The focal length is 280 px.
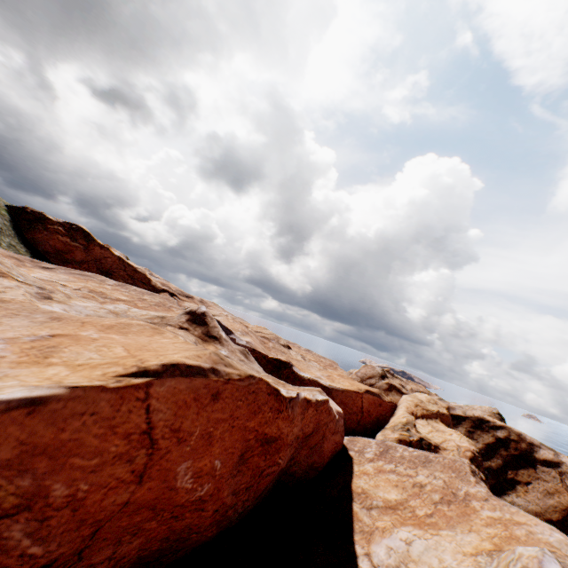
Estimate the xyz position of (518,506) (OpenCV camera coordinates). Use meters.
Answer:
(27.56, 26.10, 33.34)

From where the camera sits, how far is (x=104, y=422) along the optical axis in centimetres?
716

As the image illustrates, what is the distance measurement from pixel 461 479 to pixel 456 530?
3998 millimetres

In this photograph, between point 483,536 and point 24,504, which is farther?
point 483,536

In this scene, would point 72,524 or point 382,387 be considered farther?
point 382,387

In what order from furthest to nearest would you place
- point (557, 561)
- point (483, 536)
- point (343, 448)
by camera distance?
1. point (343, 448)
2. point (483, 536)
3. point (557, 561)

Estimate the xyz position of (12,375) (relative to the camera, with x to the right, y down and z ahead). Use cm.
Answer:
(-655, 222, 686)

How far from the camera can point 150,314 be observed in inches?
1061

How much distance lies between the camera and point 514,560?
11789mm

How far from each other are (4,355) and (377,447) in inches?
955

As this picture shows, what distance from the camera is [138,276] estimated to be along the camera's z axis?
168 ft

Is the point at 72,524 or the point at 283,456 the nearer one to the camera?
the point at 72,524

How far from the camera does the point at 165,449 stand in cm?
859

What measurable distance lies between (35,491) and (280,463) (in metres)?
11.3

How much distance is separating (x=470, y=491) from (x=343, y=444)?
8.58 metres

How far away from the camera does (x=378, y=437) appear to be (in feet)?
99.6

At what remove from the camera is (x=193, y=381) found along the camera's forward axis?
9.18m

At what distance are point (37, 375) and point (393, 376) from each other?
61.6 metres

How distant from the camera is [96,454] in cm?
713

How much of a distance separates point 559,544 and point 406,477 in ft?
25.0

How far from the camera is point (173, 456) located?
888 centimetres

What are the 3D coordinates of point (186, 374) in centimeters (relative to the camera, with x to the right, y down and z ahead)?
(-312, 289, 911)

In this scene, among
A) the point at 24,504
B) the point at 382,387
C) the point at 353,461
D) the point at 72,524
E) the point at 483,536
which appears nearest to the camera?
the point at 24,504
